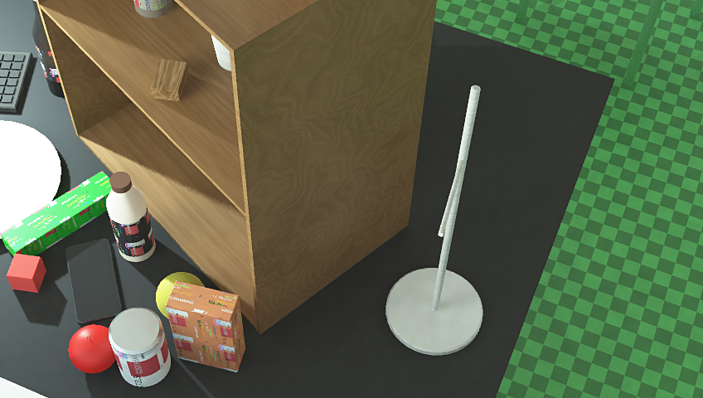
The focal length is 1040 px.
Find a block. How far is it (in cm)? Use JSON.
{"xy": [169, 80], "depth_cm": 140.7}
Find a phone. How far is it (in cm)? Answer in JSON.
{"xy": [93, 281], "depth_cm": 159.6}
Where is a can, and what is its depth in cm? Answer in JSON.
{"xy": [140, 347], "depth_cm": 142.2}
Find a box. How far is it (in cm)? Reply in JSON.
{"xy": [59, 217], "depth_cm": 162.6}
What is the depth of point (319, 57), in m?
1.180
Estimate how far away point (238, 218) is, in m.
1.671
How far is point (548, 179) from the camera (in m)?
1.742
